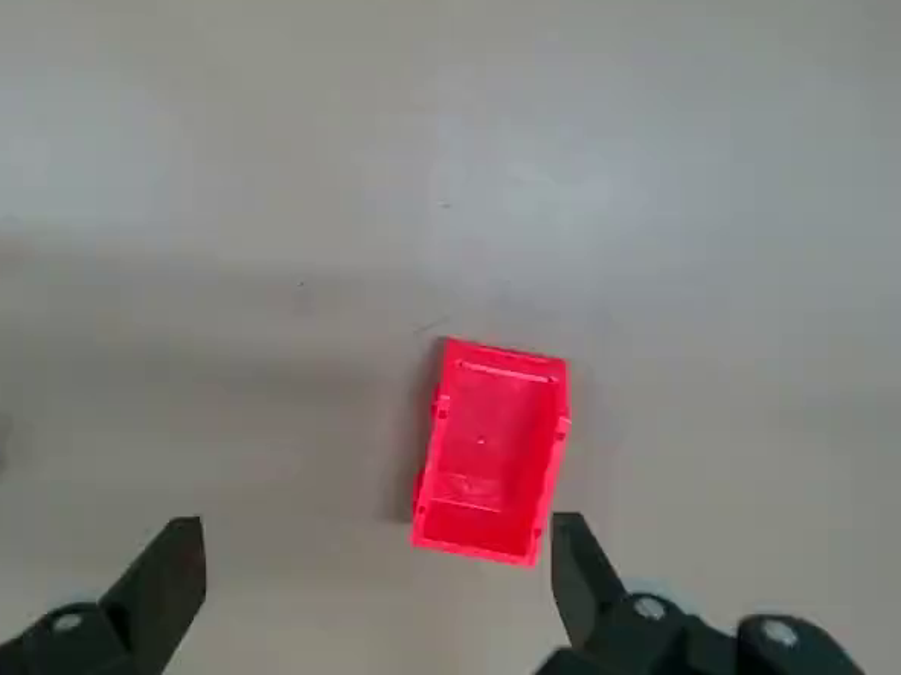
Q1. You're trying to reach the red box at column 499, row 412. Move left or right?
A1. Right

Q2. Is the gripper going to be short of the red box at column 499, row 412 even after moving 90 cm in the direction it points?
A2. No

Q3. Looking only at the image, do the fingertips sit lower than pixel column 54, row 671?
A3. No

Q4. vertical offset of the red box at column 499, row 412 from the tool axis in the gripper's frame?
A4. Down: 8.7 cm

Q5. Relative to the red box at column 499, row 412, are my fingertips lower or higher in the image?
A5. Lower

